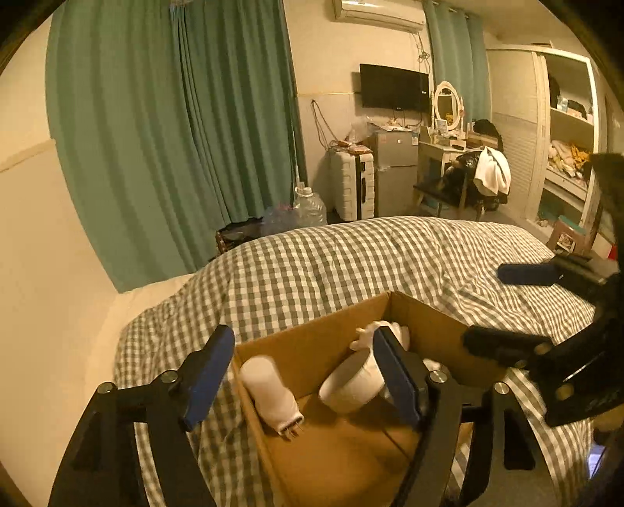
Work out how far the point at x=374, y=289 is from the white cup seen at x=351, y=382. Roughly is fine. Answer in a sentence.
The white cup seen at x=351, y=382 lies at a distance from the point at x=374, y=289 of about 18 cm.

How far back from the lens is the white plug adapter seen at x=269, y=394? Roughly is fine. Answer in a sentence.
The distance between the camera and the white plug adapter seen at x=269, y=394 comes out to 21 cm.

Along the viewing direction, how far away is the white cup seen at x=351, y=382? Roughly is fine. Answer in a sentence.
The camera sees the white cup seen at x=351, y=382 at a depth of 22 cm.

